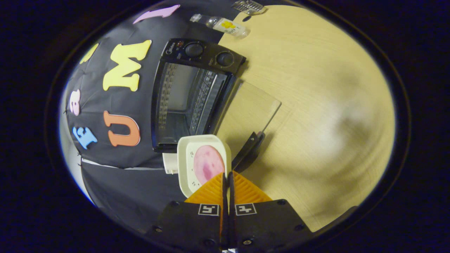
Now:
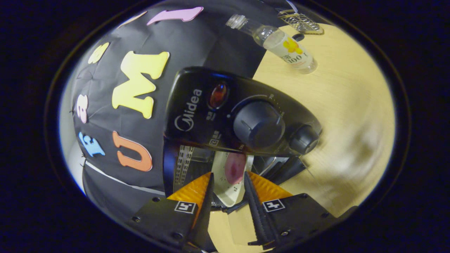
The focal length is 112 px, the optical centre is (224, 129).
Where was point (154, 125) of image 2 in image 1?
[140, 96]
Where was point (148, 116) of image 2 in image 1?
[135, 89]
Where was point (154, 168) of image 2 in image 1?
[142, 139]
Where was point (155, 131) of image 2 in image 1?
[141, 101]
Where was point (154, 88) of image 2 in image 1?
[139, 67]
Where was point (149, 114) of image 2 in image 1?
[135, 87]
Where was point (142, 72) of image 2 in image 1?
[129, 57]
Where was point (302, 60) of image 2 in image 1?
[236, 31]
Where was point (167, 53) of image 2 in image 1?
[150, 40]
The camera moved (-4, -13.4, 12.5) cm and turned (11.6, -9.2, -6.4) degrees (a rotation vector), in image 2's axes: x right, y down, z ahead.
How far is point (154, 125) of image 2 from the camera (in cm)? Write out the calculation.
Same point in image 1: (140, 96)
Lens distortion: too large to triangulate
Estimated depth ≈ 46.9 cm
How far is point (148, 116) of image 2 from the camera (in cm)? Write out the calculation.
Same point in image 1: (135, 89)
Lens distortion: too large to triangulate
Estimated depth ≈ 44.2 cm
